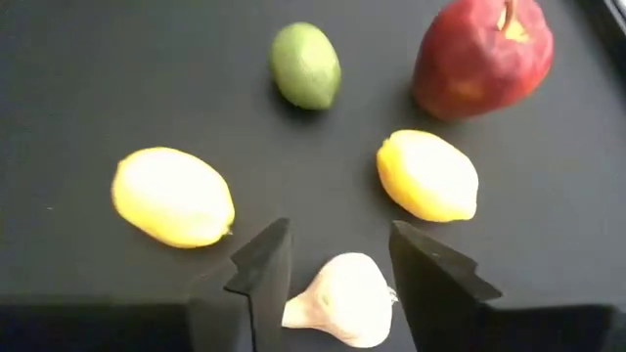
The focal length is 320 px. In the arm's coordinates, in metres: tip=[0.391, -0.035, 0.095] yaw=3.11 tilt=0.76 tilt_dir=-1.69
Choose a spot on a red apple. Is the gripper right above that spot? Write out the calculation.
Red apple: at (481, 57)
Where the gripper would land: (318, 266)
Error right in the picture ≈ 0.088 m
Error up in the picture ≈ 0.109 m
Picture right, in the arm's axes = (cos(yaw), sin(yaw)) = (cos(3.11), sin(3.11)) = (-1.000, 0.032)
Picture up, in the arm's axes = (-sin(yaw), cos(yaw)) = (-0.032, -1.000)
Move = error right × picture right + error up × picture up = 0.088 × (-1.000, 0.032) + 0.109 × (-0.032, -1.000) = (-0.091, -0.106) m
Target = tip + move = (0.391, -0.035) + (-0.091, -0.106) = (0.300, -0.141) m
Distance to move = √((-0.091)² + (-0.106)²) = 0.140 m
Lined up (within 0.02 m)? 0.140 ≥ 0.02, so no
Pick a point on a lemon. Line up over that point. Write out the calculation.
Lemon: at (428, 176)
Where the gripper would land: (318, 266)
Error right in the picture ≈ 0.061 m
Error up in the picture ≈ 0.047 m
Picture right, in the arm's axes = (cos(yaw), sin(yaw)) = (cos(3.11), sin(3.11)) = (-1.000, 0.032)
Picture up, in the arm's axes = (-sin(yaw), cos(yaw)) = (-0.032, -1.000)
Move = error right × picture right + error up × picture up = 0.061 × (-1.000, 0.032) + 0.047 × (-0.032, -1.000) = (-0.063, -0.045) m
Target = tip + move = (0.391, -0.035) + (-0.063, -0.045) = (0.328, -0.080) m
Distance to move = √((-0.063)² + (-0.045)²) = 0.077 m
Lined up already (within 0.02 m)? 0.077 ≥ 0.02, so no
